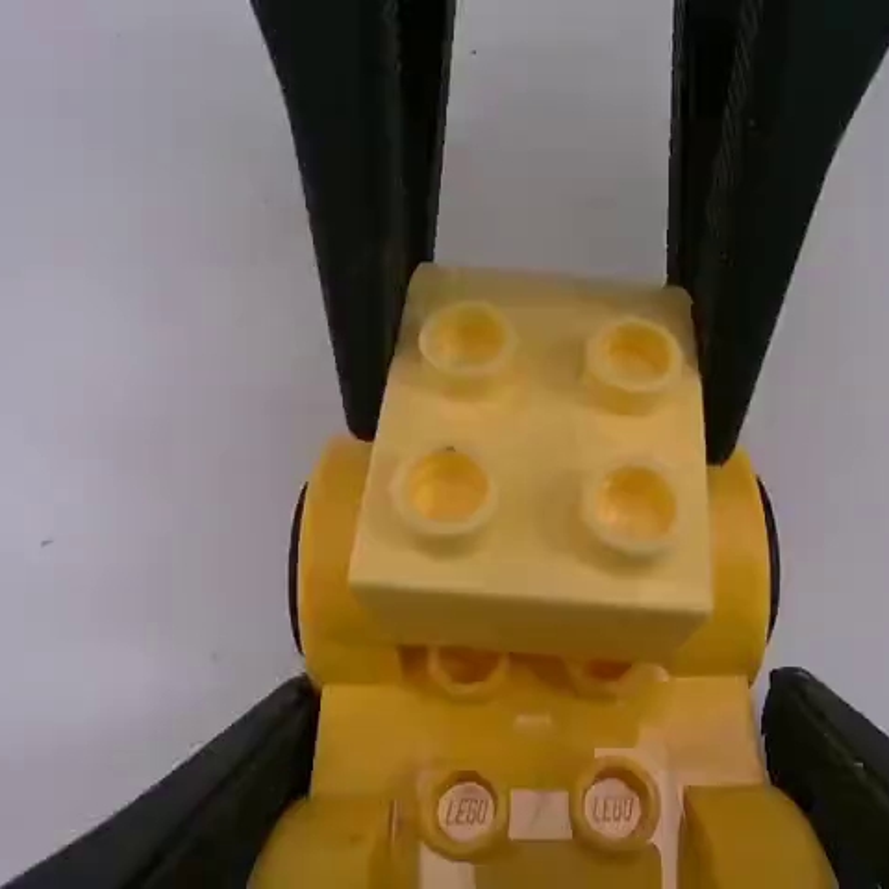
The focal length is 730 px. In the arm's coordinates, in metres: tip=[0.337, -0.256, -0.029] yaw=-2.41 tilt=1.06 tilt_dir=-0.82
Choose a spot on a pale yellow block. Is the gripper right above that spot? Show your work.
Pale yellow block: at (539, 419)
Going straight down, the gripper lands at: (547, 714)
Error right in the image ≈ 0.001 m
Error up in the image ≈ 0.019 m
Image right, in the arm's axes = (cos(yaw), sin(yaw)) = (cos(-2.41), sin(-2.41)) = (-0.744, -0.668)
Image up, in the arm's axes = (-sin(yaw), cos(yaw)) = (0.668, -0.744)
Move = error right × image right + error up × image up = 0.001 × (-0.744, -0.668) + 0.019 × (0.668, -0.744) = (0.012, -0.015) m
Goal = tip + move = (0.337, -0.256) + (0.012, -0.015) = (0.349, -0.271) m
Length of the move = √(0.012² + (-0.015)²) = 0.019 m
Lined up (within 0.02 m)? 0.019 < 0.02, so yes
